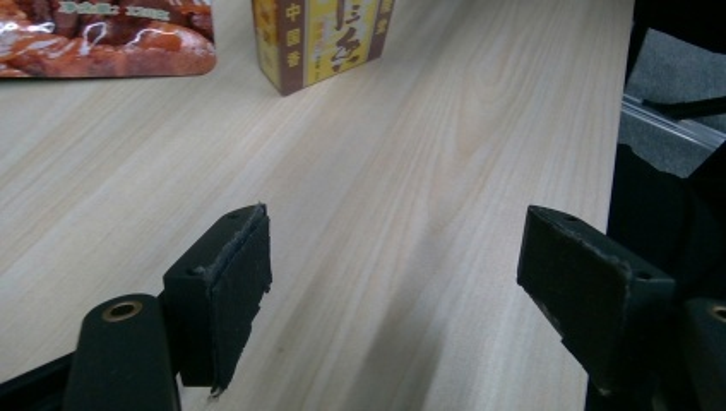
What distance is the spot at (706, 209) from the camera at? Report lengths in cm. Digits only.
28.4

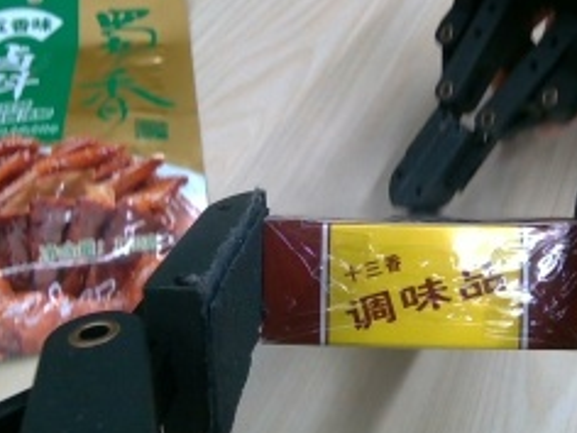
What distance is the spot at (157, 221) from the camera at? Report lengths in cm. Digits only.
23.0

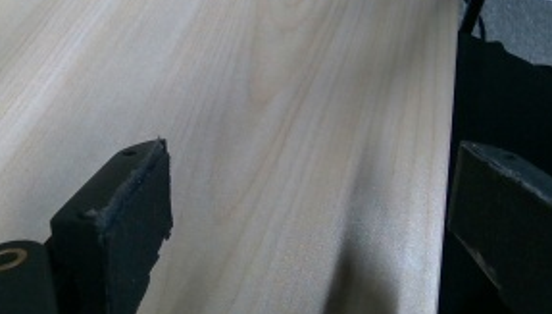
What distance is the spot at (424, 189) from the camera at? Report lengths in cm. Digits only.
14.0

